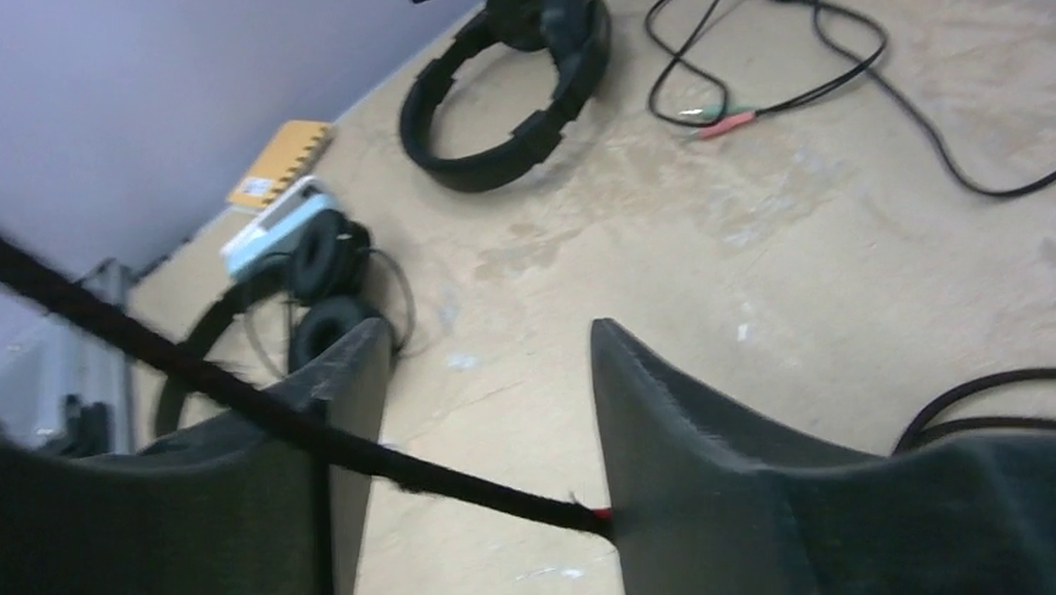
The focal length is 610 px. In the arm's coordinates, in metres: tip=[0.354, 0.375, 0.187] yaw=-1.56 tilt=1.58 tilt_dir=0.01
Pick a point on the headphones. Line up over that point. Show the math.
Headphones: at (543, 11)
Where the gripper would land: (661, 524)
Error right in the image ~ -0.006 m
Error up in the image ~ 0.304 m
Image right, in the arm's axes = (cos(yaw), sin(yaw)) = (cos(-1.56), sin(-1.56)) = (0.011, -1.000)
Image up, in the arm's axes = (-sin(yaw), cos(yaw)) = (1.000, 0.011)
Move = error right * image right + error up * image up = -0.006 * (0.011, -1.000) + 0.304 * (1.000, 0.011) = (0.304, 0.009) m
Target = tip + move = (0.354, 0.375) + (0.304, 0.009) = (0.658, 0.384) m
Length of the move = sqrt(0.304**2 + 0.009**2) = 0.304 m
Lined up already (within 0.02 m)? 0.304 >= 0.02, so no
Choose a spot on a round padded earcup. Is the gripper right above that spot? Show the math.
Round padded earcup: at (337, 313)
Where the gripper would land: (661, 524)
Error right in the image ~ -0.171 m
Error up in the image ~ 0.136 m
Image right, in the arm's axes = (cos(yaw), sin(yaw)) = (cos(-1.56), sin(-1.56)) = (0.011, -1.000)
Image up, in the arm's axes = (-sin(yaw), cos(yaw)) = (1.000, 0.011)
Move = error right * image right + error up * image up = -0.171 * (0.011, -1.000) + 0.136 * (1.000, 0.011) = (0.134, 0.172) m
Target = tip + move = (0.354, 0.375) + (0.134, 0.172) = (0.488, 0.547) m
Length of the move = sqrt(0.134**2 + 0.172**2) = 0.218 m
Lined up (within 0.02 m)? 0.218 >= 0.02, so no
